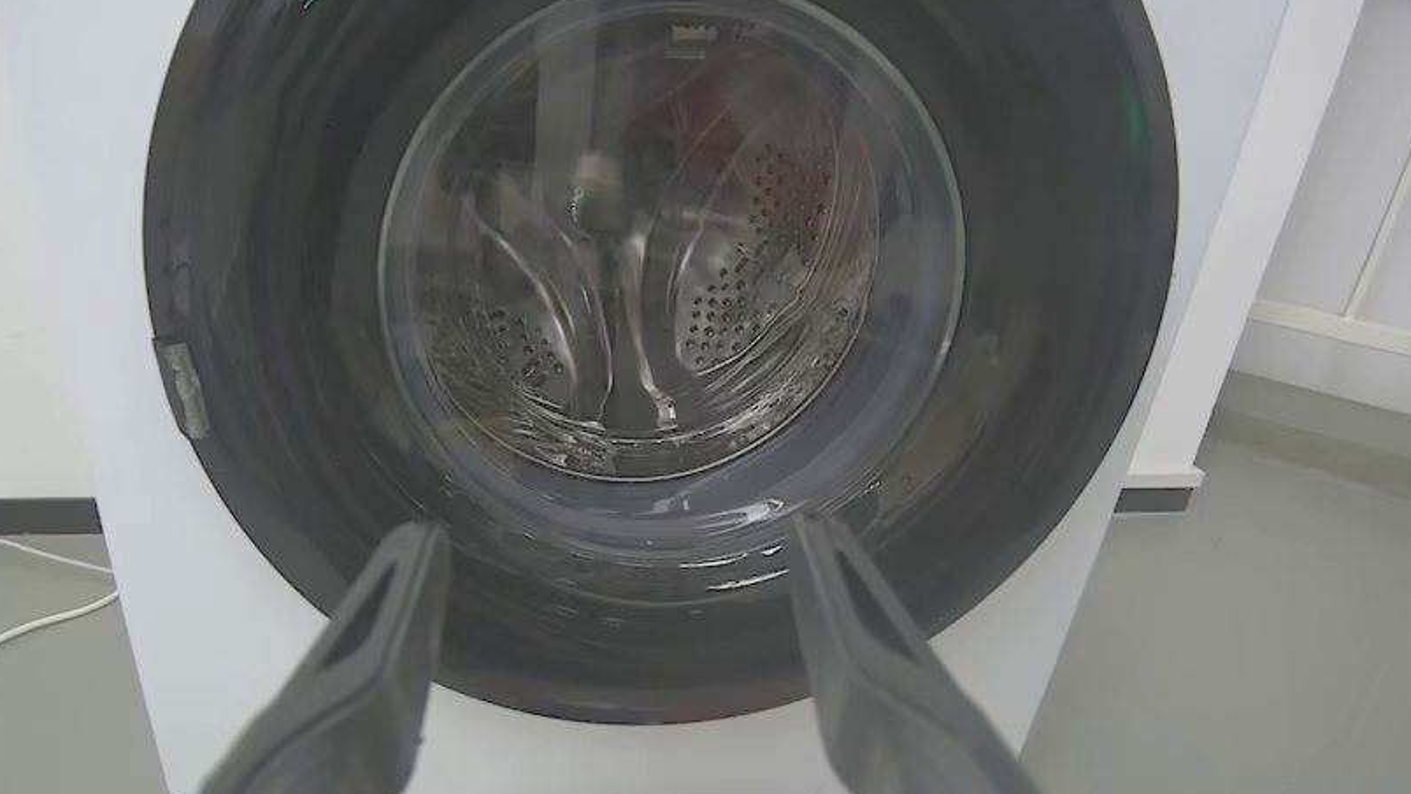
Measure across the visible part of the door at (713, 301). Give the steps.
True span ≈ 48.4 cm
Edge pixels: (150, 301), (1160, 301)
Span in the image = 1160 - 150 = 1010 px
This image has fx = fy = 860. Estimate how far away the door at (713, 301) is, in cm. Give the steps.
Distance = focal length × true span / span in the image = 860 × 48.4 / 1010 = 41.2 cm
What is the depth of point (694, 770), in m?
0.612
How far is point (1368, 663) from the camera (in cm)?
101.3
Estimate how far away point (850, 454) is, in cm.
51.9
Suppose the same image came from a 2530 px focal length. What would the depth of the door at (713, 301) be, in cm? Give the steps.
Distance = focal length × true span / span in the image = 2530 × 48.4 / 1010 = 121.2 cm
